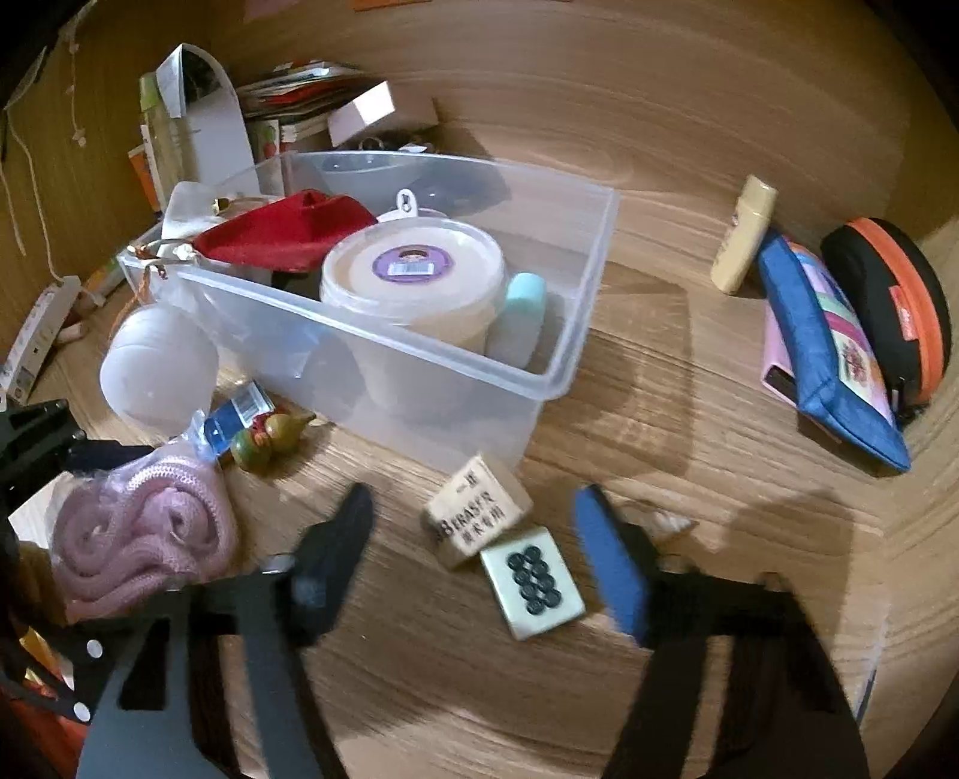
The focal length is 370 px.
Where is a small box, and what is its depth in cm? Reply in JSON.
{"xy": [484, 498], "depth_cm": 10.5}
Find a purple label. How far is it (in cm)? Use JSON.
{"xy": [418, 263], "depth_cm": 12.1}
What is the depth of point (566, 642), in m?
0.103
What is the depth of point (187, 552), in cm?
9.4
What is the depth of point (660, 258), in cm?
26.2
